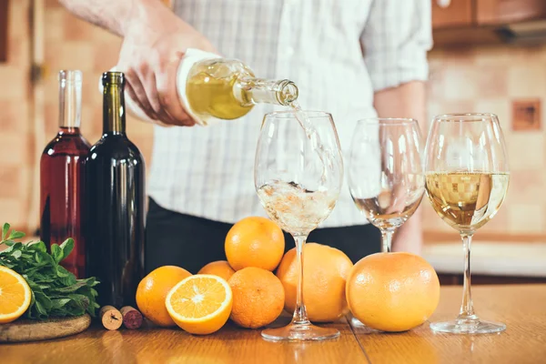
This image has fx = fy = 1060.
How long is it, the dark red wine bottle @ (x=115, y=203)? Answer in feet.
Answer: around 1.0 ft
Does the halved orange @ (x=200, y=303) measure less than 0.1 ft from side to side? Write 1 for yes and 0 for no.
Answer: 0
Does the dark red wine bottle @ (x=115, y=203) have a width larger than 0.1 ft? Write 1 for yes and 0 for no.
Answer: 1
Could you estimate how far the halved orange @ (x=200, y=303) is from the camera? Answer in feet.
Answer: around 4.1 ft
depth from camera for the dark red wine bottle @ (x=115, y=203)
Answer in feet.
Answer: around 4.3 ft
